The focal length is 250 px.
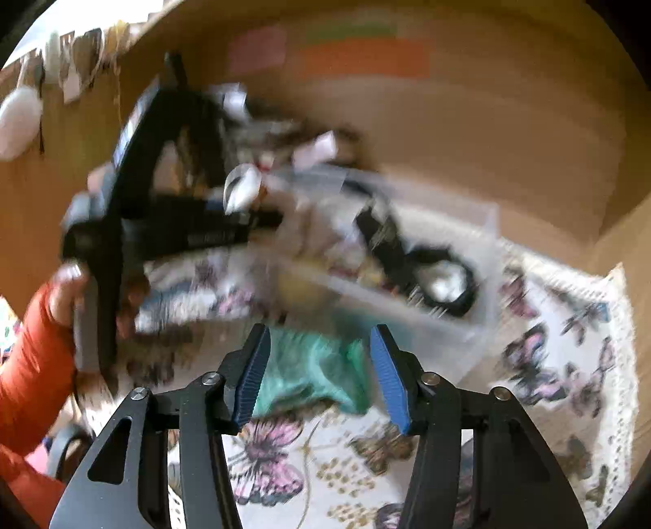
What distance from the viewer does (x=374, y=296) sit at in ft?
0.474

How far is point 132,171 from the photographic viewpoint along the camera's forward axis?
90 mm

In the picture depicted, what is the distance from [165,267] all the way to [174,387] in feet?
0.529

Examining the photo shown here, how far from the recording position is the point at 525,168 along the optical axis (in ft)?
0.759

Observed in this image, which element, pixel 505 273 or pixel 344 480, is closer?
pixel 344 480

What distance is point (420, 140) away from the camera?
30.0 cm

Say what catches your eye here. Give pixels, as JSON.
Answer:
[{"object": "butterfly tablecloth", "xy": [549, 366]}, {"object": "teal cloth", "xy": [309, 370]}, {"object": "bin", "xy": [448, 318]}]

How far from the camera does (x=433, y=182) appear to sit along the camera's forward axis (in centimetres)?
33.0

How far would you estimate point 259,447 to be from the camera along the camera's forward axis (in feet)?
0.448

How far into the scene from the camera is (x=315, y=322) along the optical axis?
0.206 metres

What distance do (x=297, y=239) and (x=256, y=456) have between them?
0.566 feet

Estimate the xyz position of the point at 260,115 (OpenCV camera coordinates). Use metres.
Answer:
(-0.090, -0.229, 0.316)

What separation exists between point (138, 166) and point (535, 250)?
0.465 metres

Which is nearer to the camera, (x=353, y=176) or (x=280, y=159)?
(x=353, y=176)

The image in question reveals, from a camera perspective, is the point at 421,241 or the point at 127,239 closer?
the point at 127,239

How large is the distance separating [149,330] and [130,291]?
122mm

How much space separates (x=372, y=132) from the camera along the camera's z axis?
330 millimetres

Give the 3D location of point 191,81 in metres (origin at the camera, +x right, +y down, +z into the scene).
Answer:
(-0.270, -0.392, 0.362)
